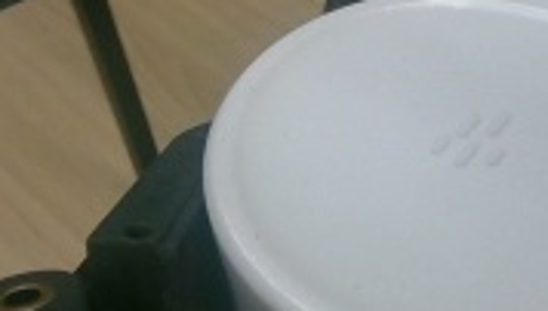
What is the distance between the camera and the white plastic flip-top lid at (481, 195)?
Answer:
It's 71 mm away.
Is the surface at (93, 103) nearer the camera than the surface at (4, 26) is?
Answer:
Yes.
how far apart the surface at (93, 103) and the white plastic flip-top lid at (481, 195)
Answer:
Around 348 mm, point to point.
